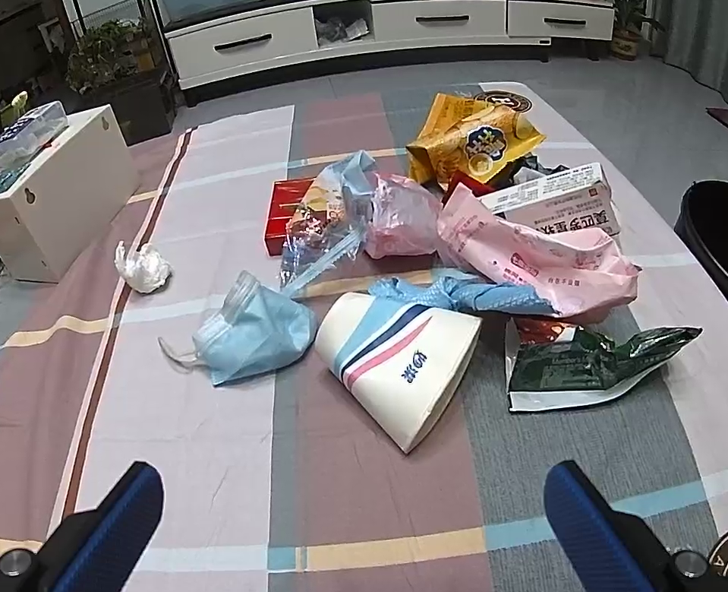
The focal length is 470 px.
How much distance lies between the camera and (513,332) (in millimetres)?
307

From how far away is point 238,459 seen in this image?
10.87 inches

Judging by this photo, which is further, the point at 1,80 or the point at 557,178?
the point at 1,80

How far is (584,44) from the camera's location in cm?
194.4

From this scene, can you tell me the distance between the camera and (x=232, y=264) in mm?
405

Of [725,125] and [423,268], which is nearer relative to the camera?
[423,268]

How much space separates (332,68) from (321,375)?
187.6 centimetres

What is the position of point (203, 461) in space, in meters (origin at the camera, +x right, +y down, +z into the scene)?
(-0.104, 0.106, 0.275)

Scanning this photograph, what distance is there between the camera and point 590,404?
277 millimetres

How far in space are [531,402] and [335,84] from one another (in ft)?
5.93

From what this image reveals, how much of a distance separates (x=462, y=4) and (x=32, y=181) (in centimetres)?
190.9

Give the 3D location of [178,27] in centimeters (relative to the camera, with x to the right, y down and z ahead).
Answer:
(-75.0, -112.2, 158.2)

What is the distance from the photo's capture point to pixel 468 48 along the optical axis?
186.9 cm

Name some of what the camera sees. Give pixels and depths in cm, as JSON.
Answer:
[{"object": "green snack bag", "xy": [591, 363], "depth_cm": 27.2}, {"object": "white paper cup", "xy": [405, 363], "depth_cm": 27.2}, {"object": "checked tablecloth", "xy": [219, 454], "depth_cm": 27.9}, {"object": "white box", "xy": [56, 204], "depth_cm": 39.8}, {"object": "yellow chip bag", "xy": [474, 139], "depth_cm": 40.9}, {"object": "crumpled tissue", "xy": [143, 268], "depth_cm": 37.9}]

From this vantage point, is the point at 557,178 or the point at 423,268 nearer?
the point at 557,178

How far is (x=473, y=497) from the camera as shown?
247 millimetres

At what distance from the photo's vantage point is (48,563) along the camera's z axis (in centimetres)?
6.0

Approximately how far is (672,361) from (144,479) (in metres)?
0.35
